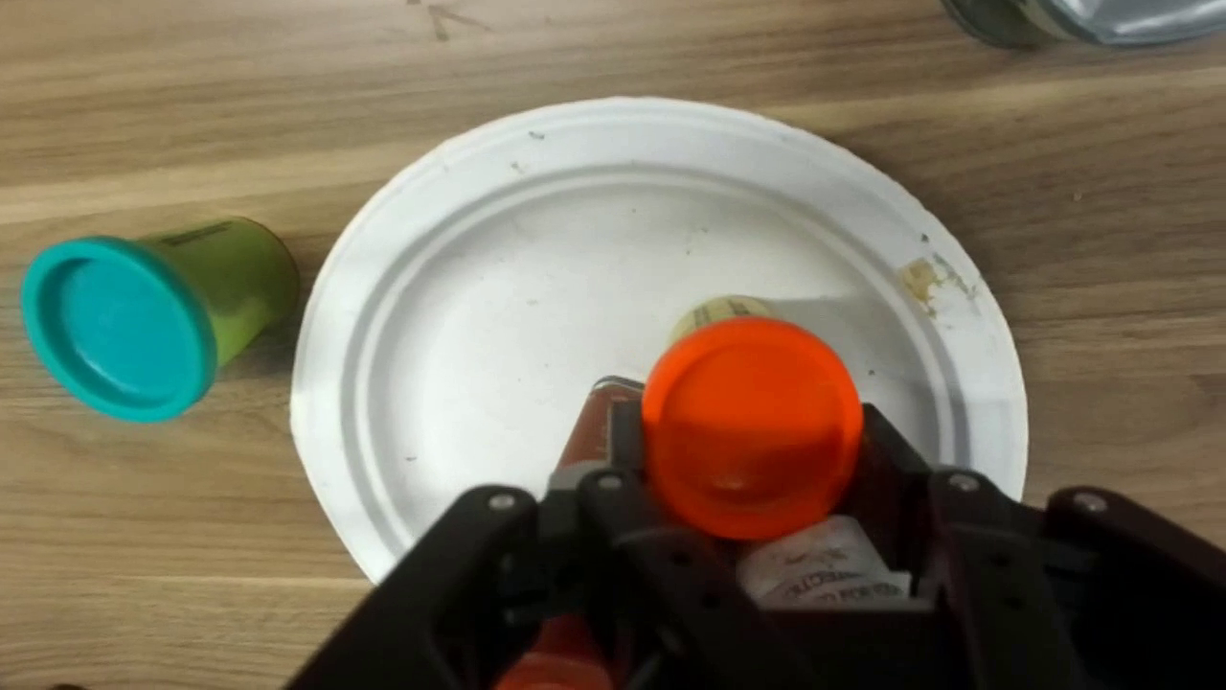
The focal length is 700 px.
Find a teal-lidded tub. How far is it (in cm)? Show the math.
Location: (125, 327)
Opposite edges: (153, 236), (176, 415)
Size in the image = √((176 − 153)² + (415 − 236)²) = 180 px
True size ≈ 4.8 cm
Depth = focal length × true size / size in the image = 700 × 4.8 / 180 = 18.7 cm
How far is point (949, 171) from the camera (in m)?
0.181
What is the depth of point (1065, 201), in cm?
18.0
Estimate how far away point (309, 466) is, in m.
0.233
